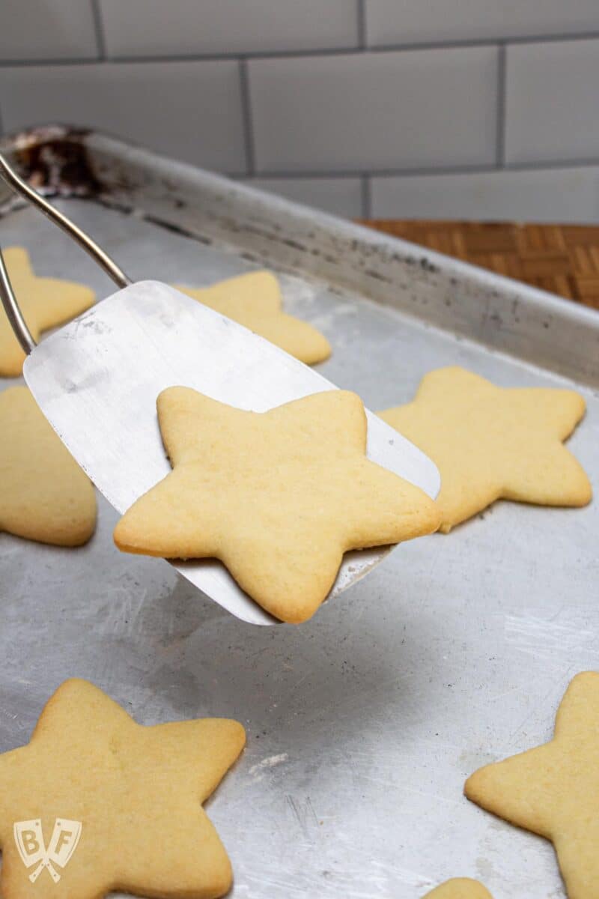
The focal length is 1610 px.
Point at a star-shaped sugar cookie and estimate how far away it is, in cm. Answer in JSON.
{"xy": [273, 494], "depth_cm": 41.6}
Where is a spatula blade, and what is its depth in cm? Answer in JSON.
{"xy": [160, 356], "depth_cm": 45.4}
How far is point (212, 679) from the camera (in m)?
0.456
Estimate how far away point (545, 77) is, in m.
0.681
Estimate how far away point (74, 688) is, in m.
0.443
